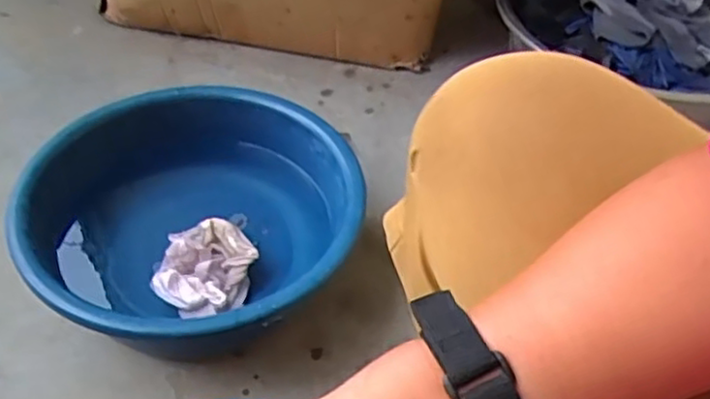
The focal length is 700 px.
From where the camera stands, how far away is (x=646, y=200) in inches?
11.78

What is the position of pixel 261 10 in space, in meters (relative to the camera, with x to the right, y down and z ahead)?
(-0.155, -0.313, 1.140)

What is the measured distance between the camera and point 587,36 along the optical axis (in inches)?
41.25

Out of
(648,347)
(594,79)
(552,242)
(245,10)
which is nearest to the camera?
(648,347)

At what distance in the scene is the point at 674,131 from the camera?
14.06 inches

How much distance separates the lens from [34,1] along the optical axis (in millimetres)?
1298

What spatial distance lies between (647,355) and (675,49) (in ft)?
2.875

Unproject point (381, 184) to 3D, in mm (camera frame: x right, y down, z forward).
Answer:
(36, -21, 982)

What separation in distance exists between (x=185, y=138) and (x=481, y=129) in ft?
1.940

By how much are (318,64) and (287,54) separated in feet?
0.189

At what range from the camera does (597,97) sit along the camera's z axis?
36.6cm

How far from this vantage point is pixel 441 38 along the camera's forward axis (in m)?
1.276

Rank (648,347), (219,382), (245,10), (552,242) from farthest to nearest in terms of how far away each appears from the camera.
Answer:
(245,10) > (219,382) > (552,242) > (648,347)

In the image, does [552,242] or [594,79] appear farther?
[594,79]

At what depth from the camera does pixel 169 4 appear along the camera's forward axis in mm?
1169

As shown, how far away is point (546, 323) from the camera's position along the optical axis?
0.940ft

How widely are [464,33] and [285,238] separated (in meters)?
0.649

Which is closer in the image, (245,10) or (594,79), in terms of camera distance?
(594,79)

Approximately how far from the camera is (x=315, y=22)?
1139 millimetres

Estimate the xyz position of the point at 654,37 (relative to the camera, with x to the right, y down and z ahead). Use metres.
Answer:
(0.438, -0.238, 1.038)

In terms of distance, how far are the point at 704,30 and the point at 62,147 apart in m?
0.935

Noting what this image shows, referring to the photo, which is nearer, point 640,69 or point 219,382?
point 219,382

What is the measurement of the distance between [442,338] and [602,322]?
63mm
